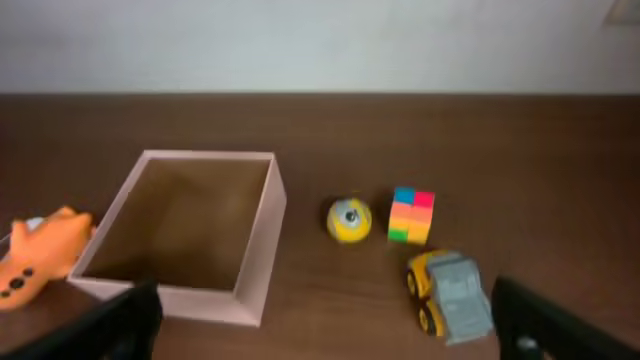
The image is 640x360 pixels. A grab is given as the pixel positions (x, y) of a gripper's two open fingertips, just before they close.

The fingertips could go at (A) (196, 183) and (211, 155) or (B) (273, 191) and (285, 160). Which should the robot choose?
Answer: A

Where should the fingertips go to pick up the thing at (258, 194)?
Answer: [[250, 212], [285, 212]]

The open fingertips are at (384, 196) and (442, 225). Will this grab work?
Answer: Yes

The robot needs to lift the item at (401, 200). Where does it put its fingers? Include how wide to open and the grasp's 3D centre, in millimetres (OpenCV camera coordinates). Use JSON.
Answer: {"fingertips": [[383, 214], [436, 224]], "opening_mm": 69, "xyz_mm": [122, 54, 430]}

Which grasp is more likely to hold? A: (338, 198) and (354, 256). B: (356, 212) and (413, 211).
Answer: A

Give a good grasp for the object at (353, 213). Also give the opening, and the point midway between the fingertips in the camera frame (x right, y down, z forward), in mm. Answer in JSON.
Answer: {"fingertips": [[320, 225], [378, 224]], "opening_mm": 75, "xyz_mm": [42, 60, 424]}

